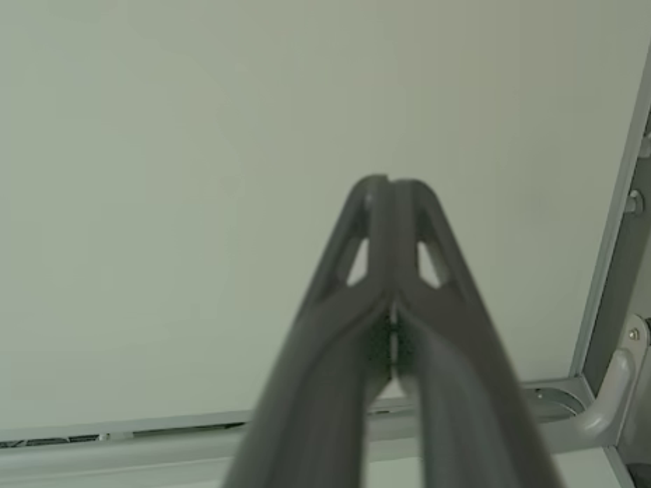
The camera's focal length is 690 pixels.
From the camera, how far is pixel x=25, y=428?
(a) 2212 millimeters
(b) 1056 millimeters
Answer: b
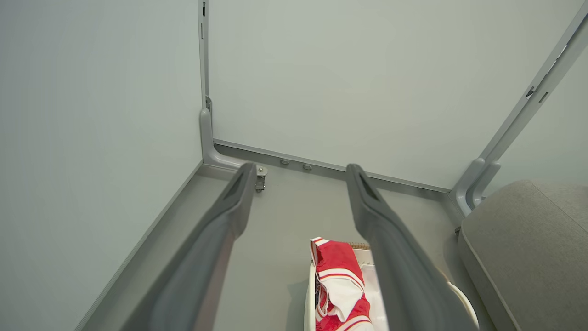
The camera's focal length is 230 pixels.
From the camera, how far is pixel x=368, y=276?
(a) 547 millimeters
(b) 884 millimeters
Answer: a
